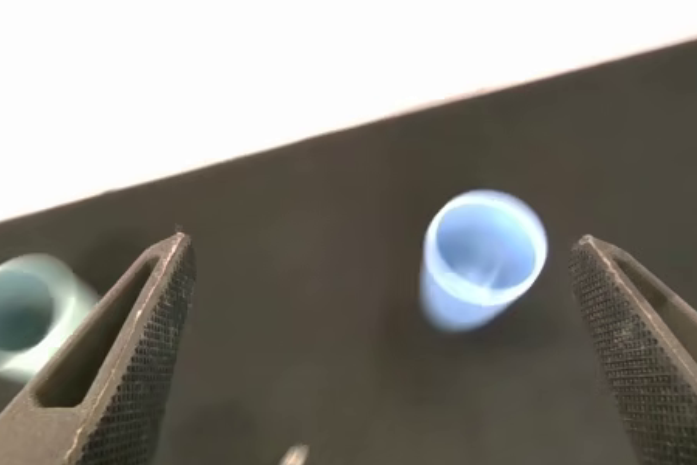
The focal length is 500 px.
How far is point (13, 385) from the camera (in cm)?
41.1
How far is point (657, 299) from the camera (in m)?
0.097
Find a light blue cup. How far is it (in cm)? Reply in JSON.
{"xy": [485, 237], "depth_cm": 36.4}
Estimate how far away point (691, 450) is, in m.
0.078
